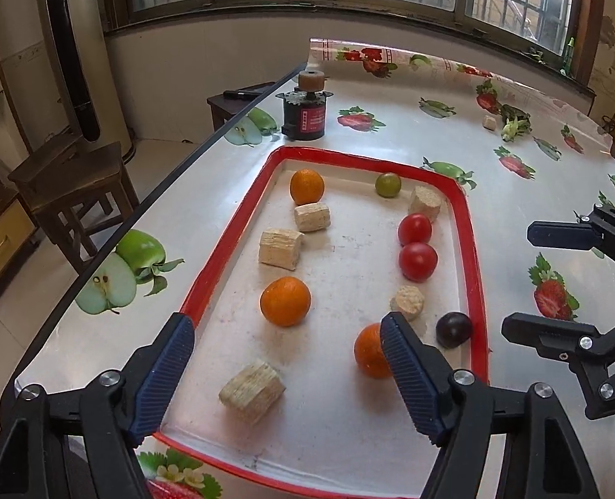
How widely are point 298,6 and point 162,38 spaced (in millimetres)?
816

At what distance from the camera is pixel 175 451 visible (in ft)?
0.48

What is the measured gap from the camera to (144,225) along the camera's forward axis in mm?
246

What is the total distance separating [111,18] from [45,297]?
1662mm

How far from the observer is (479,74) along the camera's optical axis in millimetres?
467

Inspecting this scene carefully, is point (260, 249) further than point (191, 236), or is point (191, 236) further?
point (191, 236)

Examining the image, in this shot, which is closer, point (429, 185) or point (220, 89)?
point (429, 185)

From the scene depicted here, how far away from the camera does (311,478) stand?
0.14m

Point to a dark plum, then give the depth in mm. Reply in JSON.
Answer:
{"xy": [454, 329], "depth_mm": 193}

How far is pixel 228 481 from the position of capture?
13.7 cm

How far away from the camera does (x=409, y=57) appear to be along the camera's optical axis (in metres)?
0.48

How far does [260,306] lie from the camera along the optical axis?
0.22 metres

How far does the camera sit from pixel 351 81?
0.56 m

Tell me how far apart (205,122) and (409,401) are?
1872 mm

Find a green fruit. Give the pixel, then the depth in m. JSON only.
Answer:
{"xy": [387, 185], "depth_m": 0.299}

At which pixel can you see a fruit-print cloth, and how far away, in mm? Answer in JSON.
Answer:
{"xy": [498, 150], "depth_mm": 415}

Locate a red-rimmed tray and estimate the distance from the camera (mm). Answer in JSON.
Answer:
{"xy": [228, 258], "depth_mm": 235}

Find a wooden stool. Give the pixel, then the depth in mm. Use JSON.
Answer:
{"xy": [71, 180], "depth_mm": 799}

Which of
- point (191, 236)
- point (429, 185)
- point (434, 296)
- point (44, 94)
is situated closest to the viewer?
point (434, 296)

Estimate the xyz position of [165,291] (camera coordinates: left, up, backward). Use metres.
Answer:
(0.115, -0.035, -0.225)

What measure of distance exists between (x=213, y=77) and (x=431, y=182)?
1532 millimetres

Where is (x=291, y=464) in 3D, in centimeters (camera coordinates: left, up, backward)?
(0.7, -13.1, -14.9)
